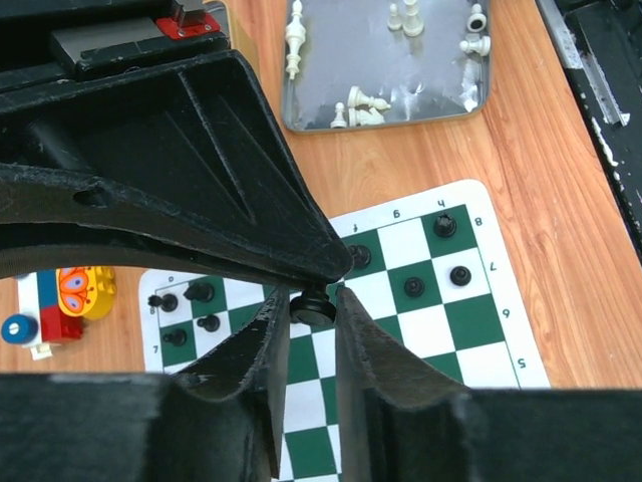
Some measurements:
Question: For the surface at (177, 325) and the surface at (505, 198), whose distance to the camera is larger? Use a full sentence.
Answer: Of the two, the surface at (177, 325) and the surface at (505, 198), the farther is the surface at (177, 325).

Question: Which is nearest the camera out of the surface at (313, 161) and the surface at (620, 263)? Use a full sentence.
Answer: From the camera's viewpoint, the closer of the surface at (313, 161) and the surface at (620, 263) is the surface at (620, 263).

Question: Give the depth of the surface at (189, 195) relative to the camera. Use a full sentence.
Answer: The distance between the lens and the surface at (189, 195) is 123 mm.

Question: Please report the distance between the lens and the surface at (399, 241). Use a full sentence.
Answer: The camera is separated from the surface at (399, 241) by 362 mm.

